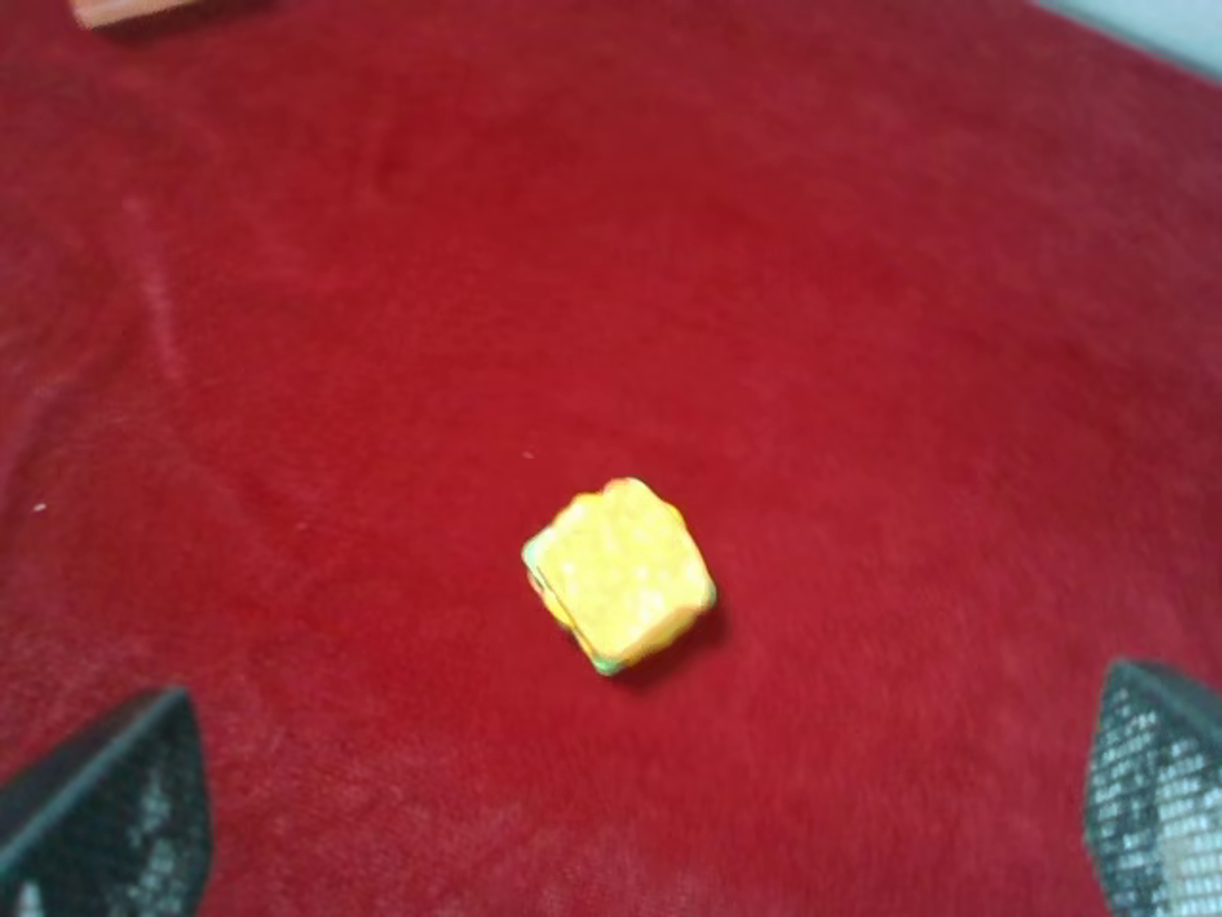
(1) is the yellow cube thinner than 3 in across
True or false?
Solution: True
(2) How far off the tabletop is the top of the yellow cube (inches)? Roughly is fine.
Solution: 1 in
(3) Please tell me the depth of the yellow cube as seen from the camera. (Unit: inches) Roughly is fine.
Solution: 16 in
